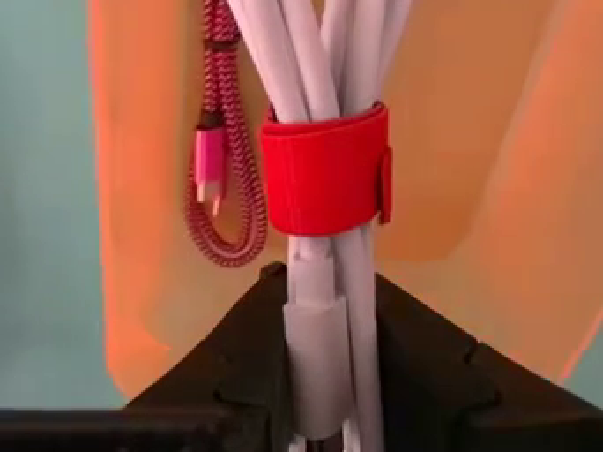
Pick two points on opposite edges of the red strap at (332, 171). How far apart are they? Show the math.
Physical size ≈ 1.8 cm
Endpoints: (265, 179), (389, 165)
Size in pixels = sqrt((389 - 265)^2 + (179 - 165)^2) = 125 px
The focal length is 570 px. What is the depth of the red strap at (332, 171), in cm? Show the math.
Distance from the camera = focal length * physical size / size in pixels = 570 * 1.8 / 125 = 8.2 cm
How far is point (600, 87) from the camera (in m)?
0.190
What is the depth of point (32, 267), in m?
0.226
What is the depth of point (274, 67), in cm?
7.7
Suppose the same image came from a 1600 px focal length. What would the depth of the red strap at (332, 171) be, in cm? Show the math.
Distance from the camera = focal length * physical size / size in pixels = 1600 * 1.8 / 125 = 23.0 cm
